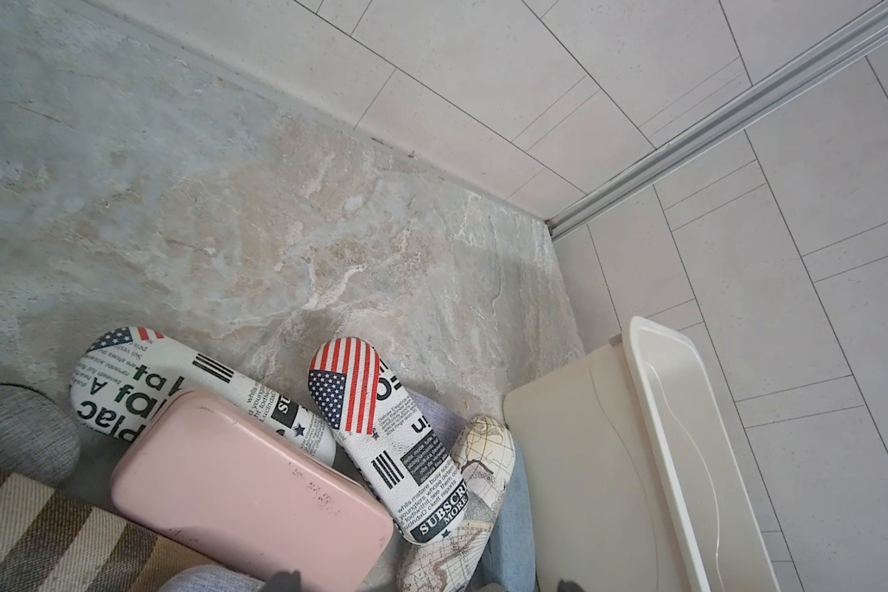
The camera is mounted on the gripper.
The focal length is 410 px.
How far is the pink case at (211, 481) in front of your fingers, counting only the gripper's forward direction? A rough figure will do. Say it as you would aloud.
One hundred seven millimetres.
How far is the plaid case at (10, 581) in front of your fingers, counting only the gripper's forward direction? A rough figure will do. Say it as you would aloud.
Forty-two millimetres.
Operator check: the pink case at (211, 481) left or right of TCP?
Left.
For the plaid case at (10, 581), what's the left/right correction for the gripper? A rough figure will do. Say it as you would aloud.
Left by one hundred sixty-three millimetres.
